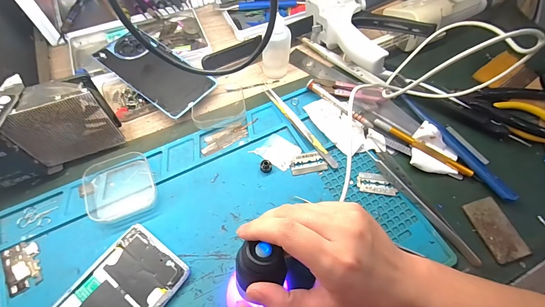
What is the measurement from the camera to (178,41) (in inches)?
15.82

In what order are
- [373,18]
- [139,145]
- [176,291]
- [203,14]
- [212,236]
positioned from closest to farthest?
[176,291] → [212,236] → [139,145] → [373,18] → [203,14]

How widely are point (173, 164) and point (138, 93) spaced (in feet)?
0.333

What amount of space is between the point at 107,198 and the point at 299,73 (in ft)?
0.893

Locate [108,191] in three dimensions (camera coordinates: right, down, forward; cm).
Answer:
(-16.8, 3.9, 29.0)

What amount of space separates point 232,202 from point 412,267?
0.566ft

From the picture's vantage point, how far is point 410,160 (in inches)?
12.37

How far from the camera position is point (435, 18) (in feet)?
1.200

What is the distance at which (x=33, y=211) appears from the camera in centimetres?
28.2

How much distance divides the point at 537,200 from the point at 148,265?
1.294ft

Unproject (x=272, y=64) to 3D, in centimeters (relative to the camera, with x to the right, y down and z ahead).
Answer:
(0.0, -11.4, 36.7)

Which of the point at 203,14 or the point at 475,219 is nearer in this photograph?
the point at 475,219

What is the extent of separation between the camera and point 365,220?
0.705 feet

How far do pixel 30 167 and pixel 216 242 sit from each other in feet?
0.652

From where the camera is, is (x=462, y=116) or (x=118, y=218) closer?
(x=118, y=218)

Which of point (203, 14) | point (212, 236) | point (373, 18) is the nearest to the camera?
point (212, 236)

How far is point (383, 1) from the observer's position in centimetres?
43.1

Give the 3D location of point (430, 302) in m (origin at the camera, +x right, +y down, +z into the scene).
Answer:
(0.118, 0.112, 0.213)

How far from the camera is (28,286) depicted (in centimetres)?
25.1

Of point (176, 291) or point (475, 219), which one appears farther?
point (475, 219)

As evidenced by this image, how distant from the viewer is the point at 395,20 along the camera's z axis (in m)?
0.353

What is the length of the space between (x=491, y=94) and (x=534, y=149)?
0.271 feet

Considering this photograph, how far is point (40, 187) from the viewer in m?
0.302
